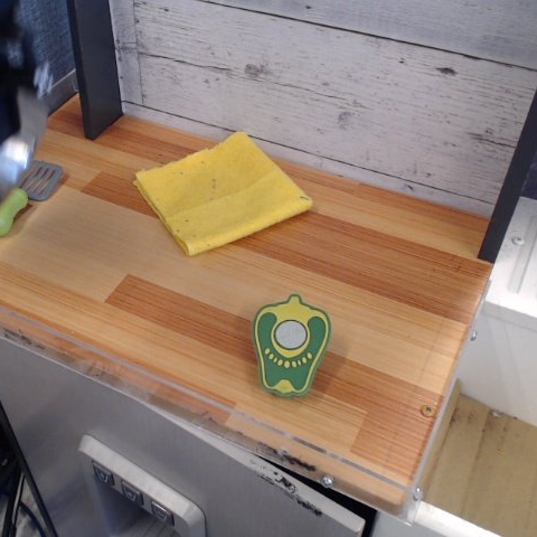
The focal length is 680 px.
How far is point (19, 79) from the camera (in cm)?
33.8
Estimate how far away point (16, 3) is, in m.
0.355
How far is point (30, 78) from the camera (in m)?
0.333
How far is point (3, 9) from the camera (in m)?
0.350
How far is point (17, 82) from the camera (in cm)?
34.0
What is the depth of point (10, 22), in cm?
33.4
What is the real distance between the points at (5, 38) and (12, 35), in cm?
0.4
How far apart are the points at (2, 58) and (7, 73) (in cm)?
1.3
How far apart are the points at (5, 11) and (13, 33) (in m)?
0.034
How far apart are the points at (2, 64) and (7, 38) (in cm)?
2.4
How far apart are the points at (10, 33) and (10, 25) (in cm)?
1.1
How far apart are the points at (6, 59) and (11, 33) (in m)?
0.026
